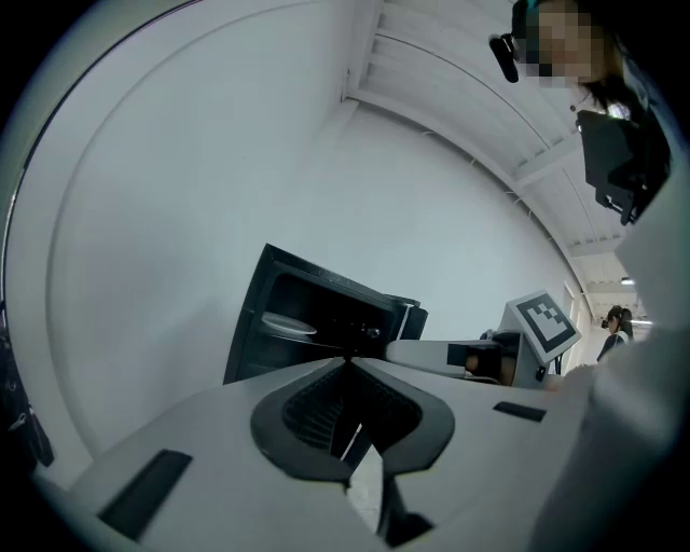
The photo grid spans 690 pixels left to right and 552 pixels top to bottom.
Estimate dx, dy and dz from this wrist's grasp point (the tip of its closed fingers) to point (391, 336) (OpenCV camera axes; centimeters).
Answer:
(11.5, 10.9, 30.0)

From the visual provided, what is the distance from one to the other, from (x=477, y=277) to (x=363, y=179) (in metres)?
1.22

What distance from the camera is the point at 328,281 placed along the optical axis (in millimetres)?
303

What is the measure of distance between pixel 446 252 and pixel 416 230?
0.31 metres

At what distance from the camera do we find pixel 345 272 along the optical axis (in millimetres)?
1014

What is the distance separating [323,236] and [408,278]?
628 millimetres

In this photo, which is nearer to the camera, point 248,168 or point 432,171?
point 248,168

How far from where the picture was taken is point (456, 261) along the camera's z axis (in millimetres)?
1142

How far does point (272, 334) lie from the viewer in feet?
1.17

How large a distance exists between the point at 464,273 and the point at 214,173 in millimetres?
1617

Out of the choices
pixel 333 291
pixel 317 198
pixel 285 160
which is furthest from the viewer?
pixel 317 198

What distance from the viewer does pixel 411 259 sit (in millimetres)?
1084

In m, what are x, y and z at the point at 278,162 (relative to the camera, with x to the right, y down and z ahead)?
(-0.364, -0.622, 0.743)

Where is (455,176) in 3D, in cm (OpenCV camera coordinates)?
(101.5, -92.7, 119.8)

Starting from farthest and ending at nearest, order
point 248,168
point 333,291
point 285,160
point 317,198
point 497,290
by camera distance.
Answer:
point 497,290 → point 317,198 → point 285,160 → point 248,168 → point 333,291

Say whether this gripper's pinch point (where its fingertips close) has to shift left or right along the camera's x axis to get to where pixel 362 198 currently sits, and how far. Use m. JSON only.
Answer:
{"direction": "right", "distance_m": 0.110}

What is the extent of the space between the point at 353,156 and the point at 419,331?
1.26m

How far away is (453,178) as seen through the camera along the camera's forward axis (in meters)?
1.19

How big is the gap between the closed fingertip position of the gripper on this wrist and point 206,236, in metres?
0.67

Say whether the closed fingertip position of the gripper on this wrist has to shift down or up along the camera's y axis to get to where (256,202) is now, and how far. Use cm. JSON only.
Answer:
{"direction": "up", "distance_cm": 42.2}

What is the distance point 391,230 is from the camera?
107.3 cm

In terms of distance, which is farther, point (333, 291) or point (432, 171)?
point (432, 171)

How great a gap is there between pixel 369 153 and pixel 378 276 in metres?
0.96

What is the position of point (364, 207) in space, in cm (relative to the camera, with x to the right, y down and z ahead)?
(13.1, -46.9, 105.4)

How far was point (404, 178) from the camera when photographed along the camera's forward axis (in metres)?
1.12

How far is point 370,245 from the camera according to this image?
1046 millimetres

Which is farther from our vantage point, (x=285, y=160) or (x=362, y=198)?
(x=362, y=198)
